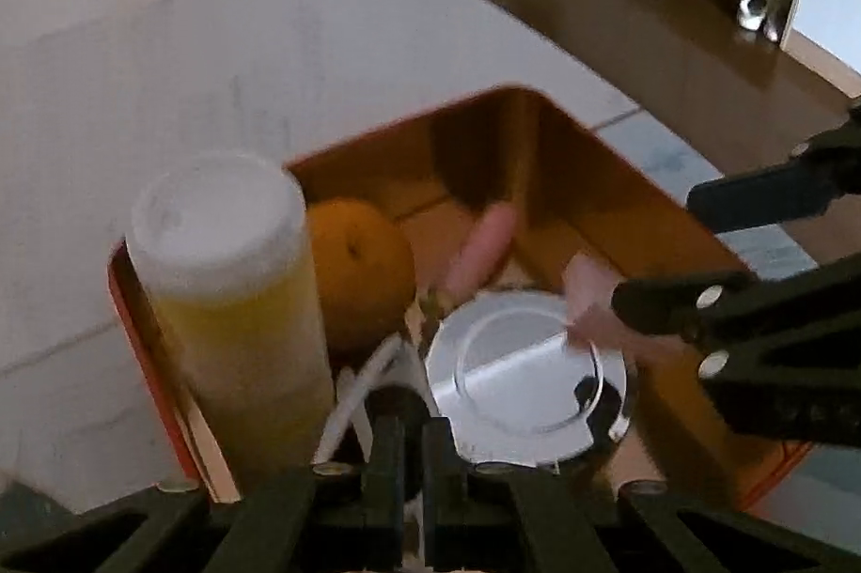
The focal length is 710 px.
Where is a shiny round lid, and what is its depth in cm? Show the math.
Location: (524, 395)
Opposite edges: (429, 378), (628, 378)
Size in pixels = 628 - 429 = 199 px
Physical size ≈ 6.7 cm
Distance from the camera = focal length · physical size / size in pixels = 710 · 6.7 / 199 = 23.9 cm
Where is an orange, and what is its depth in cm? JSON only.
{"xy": [362, 255], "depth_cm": 22.9}
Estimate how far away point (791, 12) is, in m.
1.710
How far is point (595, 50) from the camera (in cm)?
179.1
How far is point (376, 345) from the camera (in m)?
0.238
